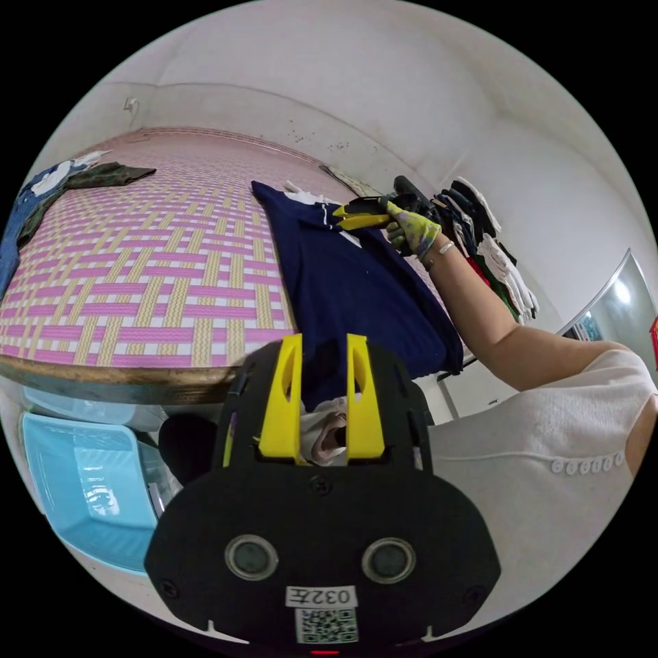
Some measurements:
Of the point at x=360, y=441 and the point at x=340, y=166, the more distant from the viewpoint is the point at x=340, y=166.
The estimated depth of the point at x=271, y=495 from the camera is 1.7in.
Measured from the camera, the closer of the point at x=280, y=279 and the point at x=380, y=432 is the point at x=380, y=432.
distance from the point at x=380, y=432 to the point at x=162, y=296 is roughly 7.8in
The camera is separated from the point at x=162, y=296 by 5.2in.
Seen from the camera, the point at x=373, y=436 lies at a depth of 2.6in.
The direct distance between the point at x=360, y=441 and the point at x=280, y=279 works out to 7.9in.
